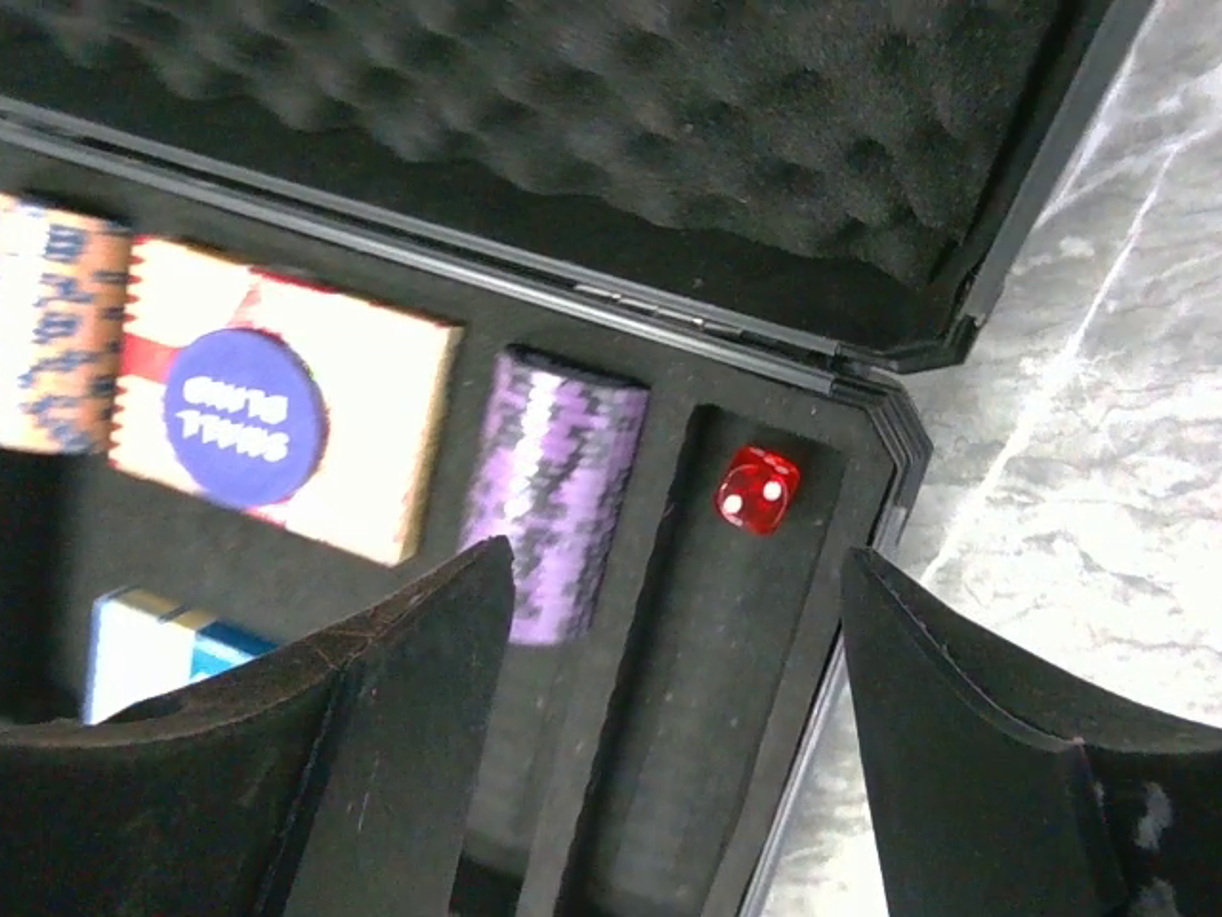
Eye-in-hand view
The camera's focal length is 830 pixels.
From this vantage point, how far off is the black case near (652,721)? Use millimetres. Its depth is about 248 mm.
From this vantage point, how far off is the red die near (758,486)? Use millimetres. Its depth is about 211 mm.
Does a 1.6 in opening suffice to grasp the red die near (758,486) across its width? yes
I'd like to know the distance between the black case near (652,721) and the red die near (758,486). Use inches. Best guess: 3.4 in.
